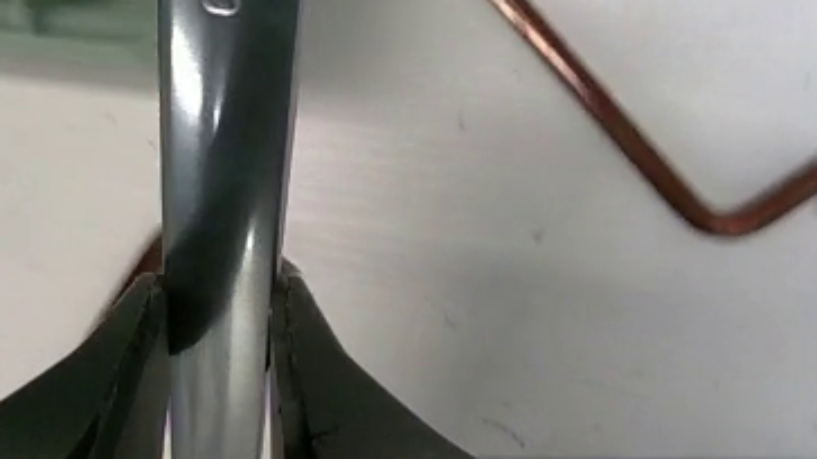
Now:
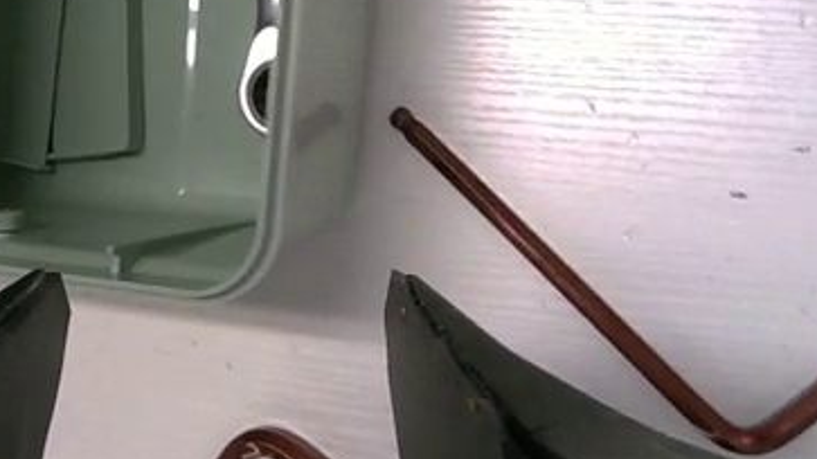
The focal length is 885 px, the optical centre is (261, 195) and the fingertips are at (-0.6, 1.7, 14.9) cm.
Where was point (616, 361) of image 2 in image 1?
[595, 138]
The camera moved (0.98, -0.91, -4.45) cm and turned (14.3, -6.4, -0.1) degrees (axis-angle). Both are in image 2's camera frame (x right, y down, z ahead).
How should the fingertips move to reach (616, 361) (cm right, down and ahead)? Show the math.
Same point in image 1: (595, 138)
Lens distortion: small
Without the rotation = (595, 138) rotated by (-14.3, 6.4, 0.1) degrees = (720, 365)
Parallax in x = 720 - 616 = 104 px
Pixels from centre = 720 - 261 = 459 px
Depth = (focal length * move right - pixels from centre * move ahead) / parallax = (885 * 0.98 - 459 * (-4.45)) / 104 = (867.3 - (-2042.55)) / 104 = 2909.85 / 104 = 28.0 cm
Right of the camera = (x - centre x) * depth / focal length = (616 - 261) * 28.0 / 885 = 11.2 cm
Down from the camera = (y - centre y) * depth / focal length = (361 - 195) * 28.0 / 885 = 5.3 cm
From the fingertips = (right, down, depth) - fingertips = (11.2, 5.3, 28.0) - (-0.6, 1.7, 14.9) = (11.8, 3.6, 13.1) cm
Between the fingers? no
